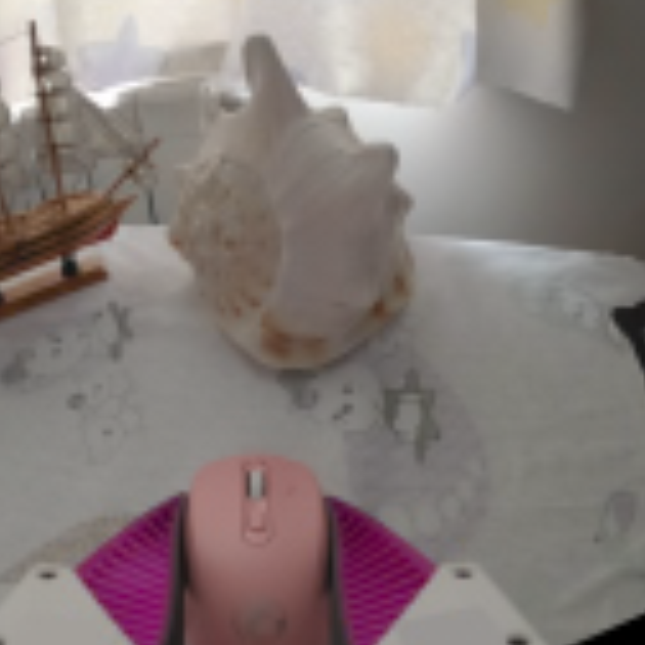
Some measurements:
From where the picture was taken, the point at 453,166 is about 62.4 cm away.
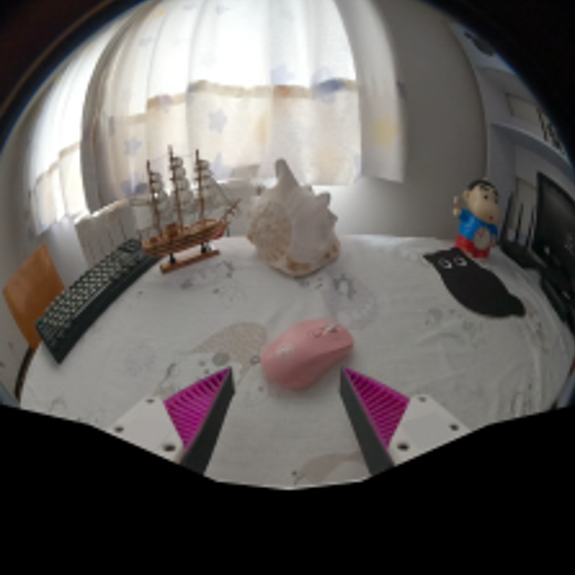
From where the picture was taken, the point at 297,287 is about 36.5 cm away.
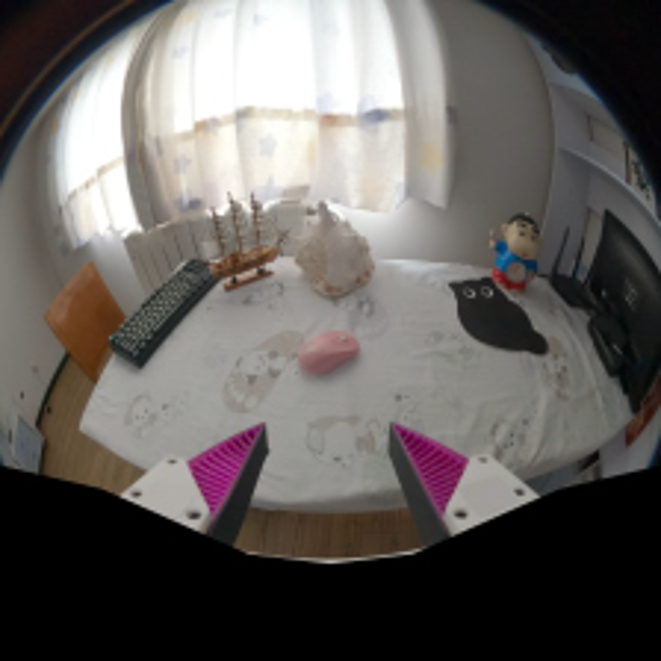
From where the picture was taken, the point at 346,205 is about 74.2 cm away.
